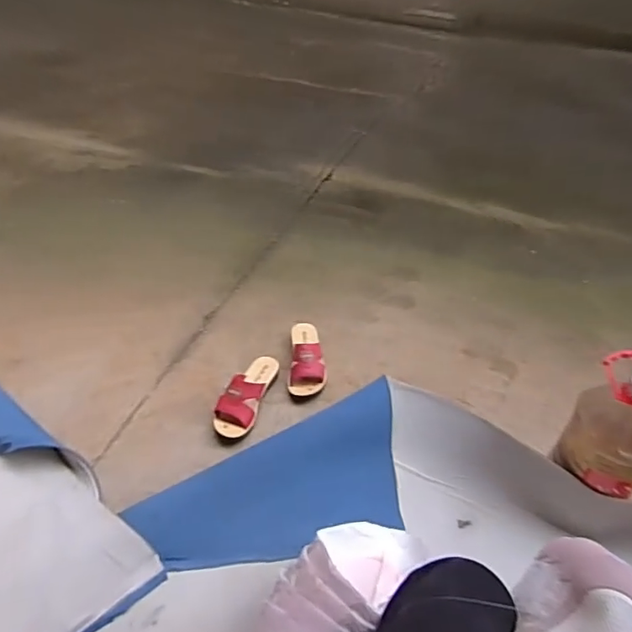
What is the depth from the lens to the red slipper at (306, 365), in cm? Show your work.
Edges: (310, 323), (305, 398)
Physical span across the line of sight ≈ 17.6 cm
Span in pixels = √((310 − 305)² + (398 − 323)²) = 75 px
Focal length ≈ 530 px
Distance = focal length × physical span ÷ span in pixels = 530 × 17.6 ÷ 75 = 124.4 cm
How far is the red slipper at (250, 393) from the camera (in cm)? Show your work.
Edges: (262, 356), (224, 438)
Physical span across the line of sight ≈ 19.9 cm
Span in pixels = √((262 − 224)² + (438 − 356)²) = 90 px
Distance = focal length × physical span ÷ span in pixels = 530 × 19.9 ÷ 90 = 117.2 cm
